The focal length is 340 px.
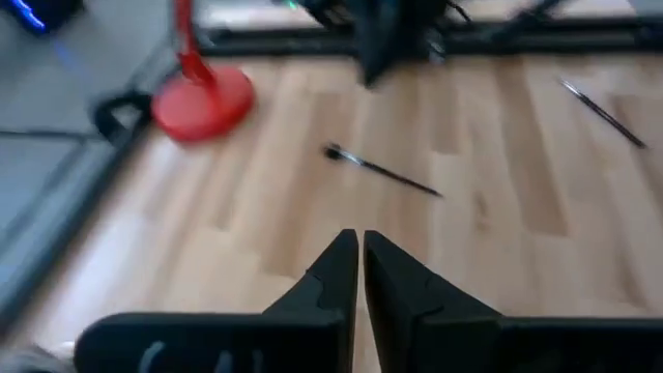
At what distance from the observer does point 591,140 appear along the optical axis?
39.2 centimetres

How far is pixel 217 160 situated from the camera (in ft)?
1.459

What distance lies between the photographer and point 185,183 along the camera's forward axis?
16.82 inches

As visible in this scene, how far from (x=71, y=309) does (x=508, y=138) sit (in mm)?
523

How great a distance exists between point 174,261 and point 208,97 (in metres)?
0.242

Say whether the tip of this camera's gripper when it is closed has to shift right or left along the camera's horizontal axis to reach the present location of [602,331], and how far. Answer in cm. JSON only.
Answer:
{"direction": "right", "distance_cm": 1.9}

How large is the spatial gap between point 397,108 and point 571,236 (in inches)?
10.03

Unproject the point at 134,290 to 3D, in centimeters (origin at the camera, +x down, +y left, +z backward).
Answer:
(10.5, 20.8, -34.7)

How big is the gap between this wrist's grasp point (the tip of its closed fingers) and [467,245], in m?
0.259

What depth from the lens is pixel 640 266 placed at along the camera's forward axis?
0.302m

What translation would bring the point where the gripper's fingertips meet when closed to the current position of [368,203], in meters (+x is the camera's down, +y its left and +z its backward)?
(-0.004, -0.028, -0.267)

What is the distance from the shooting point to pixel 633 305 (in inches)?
11.19

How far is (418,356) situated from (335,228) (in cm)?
30.4

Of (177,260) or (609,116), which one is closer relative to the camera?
(177,260)

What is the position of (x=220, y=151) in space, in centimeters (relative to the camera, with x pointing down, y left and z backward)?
(-5.2, 15.4, -45.3)

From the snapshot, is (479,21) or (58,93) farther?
(58,93)

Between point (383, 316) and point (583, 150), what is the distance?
420 mm

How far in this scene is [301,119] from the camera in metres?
0.472

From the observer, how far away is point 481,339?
4.1cm

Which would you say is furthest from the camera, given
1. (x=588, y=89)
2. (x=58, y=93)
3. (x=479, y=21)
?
(x=58, y=93)

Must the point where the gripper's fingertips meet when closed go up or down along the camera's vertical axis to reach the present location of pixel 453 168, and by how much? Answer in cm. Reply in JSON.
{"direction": "up", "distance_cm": 4.5}

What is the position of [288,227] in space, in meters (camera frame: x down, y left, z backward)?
(0.041, 0.050, -0.371)

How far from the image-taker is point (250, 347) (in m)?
0.035

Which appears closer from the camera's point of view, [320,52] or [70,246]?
[70,246]

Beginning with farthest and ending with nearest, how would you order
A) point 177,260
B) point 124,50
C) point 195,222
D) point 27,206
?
point 124,50, point 27,206, point 195,222, point 177,260

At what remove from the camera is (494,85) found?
1.536ft

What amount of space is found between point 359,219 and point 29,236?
38.6 centimetres
